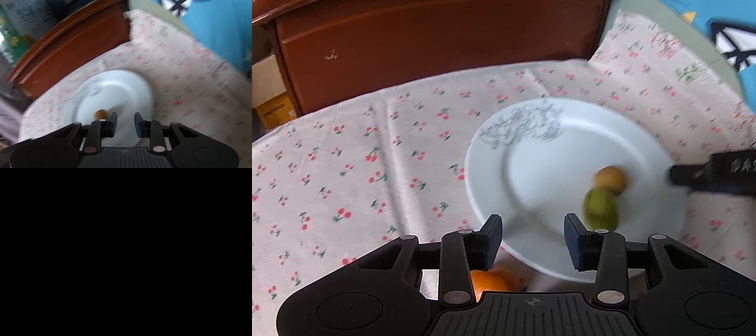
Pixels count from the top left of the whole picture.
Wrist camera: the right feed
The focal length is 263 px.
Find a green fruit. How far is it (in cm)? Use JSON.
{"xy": [600, 209], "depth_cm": 19.1}
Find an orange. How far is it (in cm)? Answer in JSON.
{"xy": [494, 280], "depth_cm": 13.9}
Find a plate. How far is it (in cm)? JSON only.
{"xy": [570, 139], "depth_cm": 26.4}
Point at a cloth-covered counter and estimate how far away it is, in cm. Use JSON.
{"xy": [358, 160], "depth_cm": 20.8}
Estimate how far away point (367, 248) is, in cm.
15.8
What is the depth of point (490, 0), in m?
0.260
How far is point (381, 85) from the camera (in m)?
0.268
